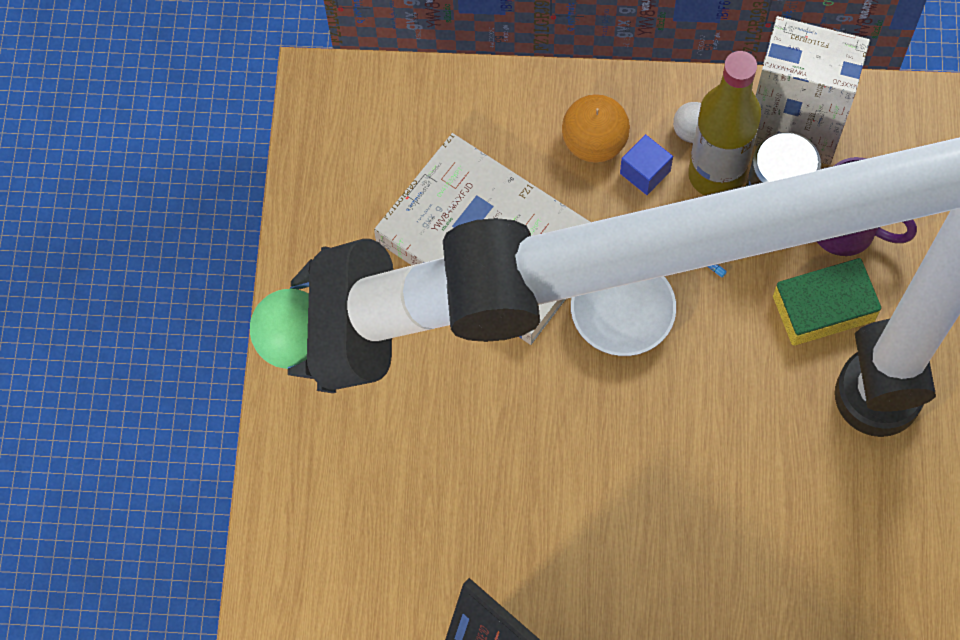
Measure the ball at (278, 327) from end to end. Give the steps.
Physical size ~ 6.2 cm
Edges: (277, 366), (280, 290)
Size in the image = sqrt((280 - 277)**2 + (366 - 290)**2) = 76 px
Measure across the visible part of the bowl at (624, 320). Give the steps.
Physical size ~ 9.9 cm
Edges: (579, 331), (675, 309)
Size in the image = sqrt((675 - 579)**2 + (331 - 309)**2) = 98 px
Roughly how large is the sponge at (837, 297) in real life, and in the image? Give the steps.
Physical size ~ 9.7 cm
Edges: (780, 315), (873, 287)
Size in the image = sqrt((873 - 780)**2 + (315 - 287)**2) = 97 px
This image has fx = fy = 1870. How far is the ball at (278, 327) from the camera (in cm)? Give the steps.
Distance = focal length * physical size / size in the image = 1870 * 6.2 / 76 = 152.6 cm
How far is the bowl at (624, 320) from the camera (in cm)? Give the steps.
Distance = focal length * physical size / size in the image = 1870 * 9.9 / 98 = 188.9 cm
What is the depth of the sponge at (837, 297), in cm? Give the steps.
Distance = focal length * physical size / size in the image = 1870 * 9.7 / 97 = 187.0 cm
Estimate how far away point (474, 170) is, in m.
1.928
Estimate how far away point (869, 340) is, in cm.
176.3
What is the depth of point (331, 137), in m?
1.980
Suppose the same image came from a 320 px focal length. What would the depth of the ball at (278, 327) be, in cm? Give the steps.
Distance = focal length * physical size / size in the image = 320 * 6.2 / 76 = 26.1 cm
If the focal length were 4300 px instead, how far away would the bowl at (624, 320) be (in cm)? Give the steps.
Distance = focal length * physical size / size in the image = 4300 * 9.9 / 98 = 434.4 cm
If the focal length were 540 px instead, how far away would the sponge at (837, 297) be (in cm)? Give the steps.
Distance = focal length * physical size / size in the image = 540 * 9.7 / 97 = 54.0 cm
